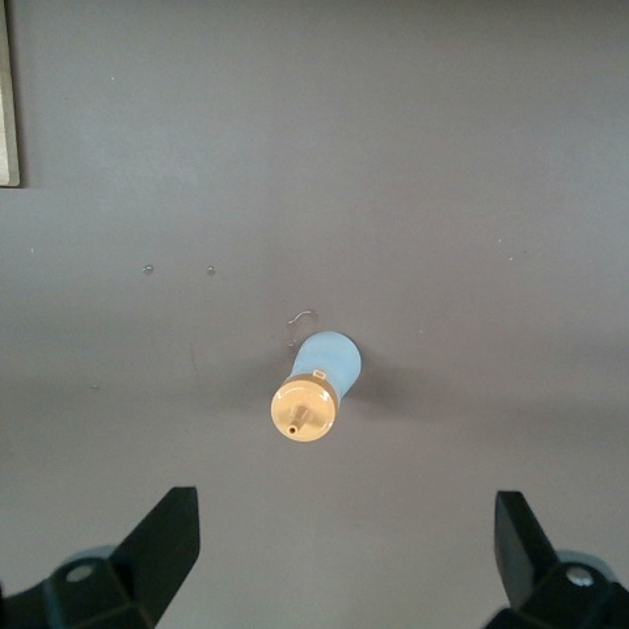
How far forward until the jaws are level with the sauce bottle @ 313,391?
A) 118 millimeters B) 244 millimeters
B
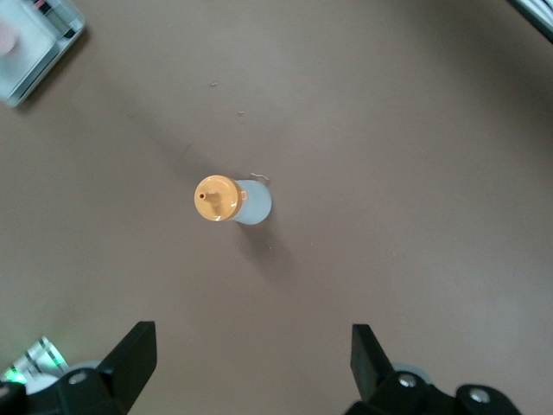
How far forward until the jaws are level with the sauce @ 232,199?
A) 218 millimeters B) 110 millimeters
A
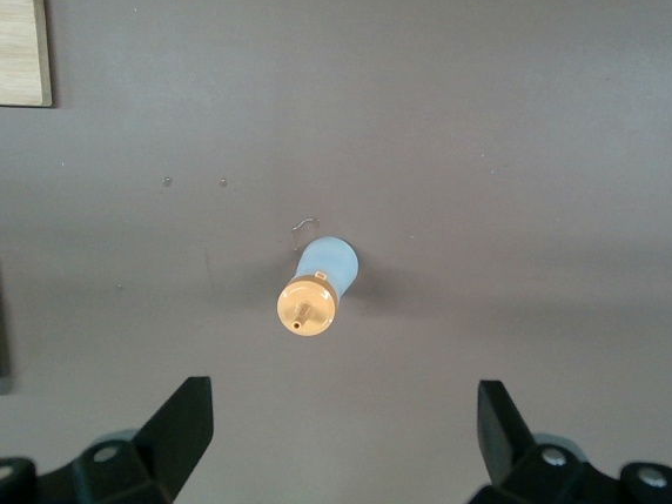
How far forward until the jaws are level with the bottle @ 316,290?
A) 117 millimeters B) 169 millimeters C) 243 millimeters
C
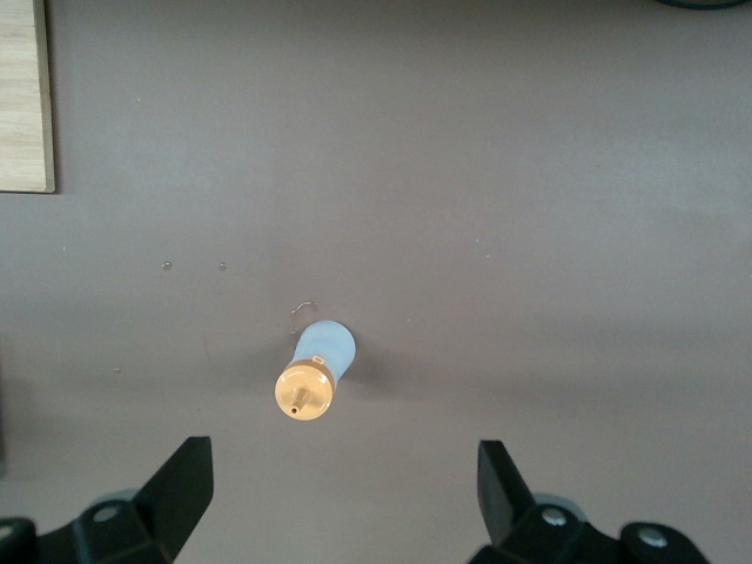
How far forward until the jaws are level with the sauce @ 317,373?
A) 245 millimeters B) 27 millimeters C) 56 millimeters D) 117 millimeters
A
